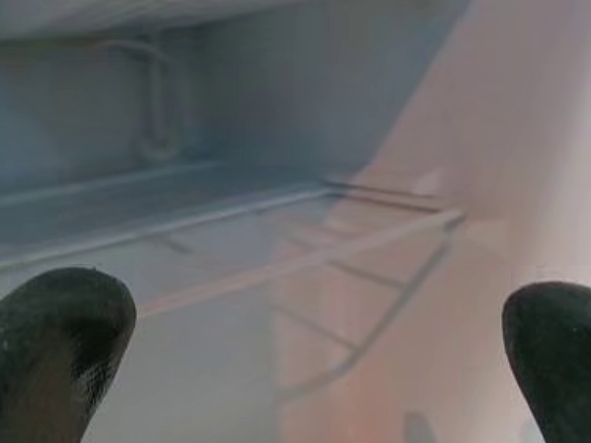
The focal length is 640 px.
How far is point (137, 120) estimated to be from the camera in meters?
0.41

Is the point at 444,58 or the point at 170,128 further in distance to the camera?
the point at 170,128

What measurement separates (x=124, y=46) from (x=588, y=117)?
0.27m

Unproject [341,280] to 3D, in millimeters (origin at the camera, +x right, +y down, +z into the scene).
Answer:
(26, 35, 373)

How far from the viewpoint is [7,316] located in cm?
7.5

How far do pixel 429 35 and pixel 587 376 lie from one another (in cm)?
23.8

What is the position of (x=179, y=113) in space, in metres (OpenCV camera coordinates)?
(-0.077, -0.071, 0.423)

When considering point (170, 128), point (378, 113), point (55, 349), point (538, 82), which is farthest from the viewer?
point (170, 128)

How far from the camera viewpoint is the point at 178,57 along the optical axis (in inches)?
16.27

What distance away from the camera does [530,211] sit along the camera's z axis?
280mm

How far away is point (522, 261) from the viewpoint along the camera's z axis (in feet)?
0.95

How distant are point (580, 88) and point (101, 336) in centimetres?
22.5

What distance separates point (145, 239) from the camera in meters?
0.29

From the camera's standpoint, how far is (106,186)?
37.3 centimetres

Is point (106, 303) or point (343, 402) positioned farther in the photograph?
point (343, 402)

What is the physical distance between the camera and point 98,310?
84mm
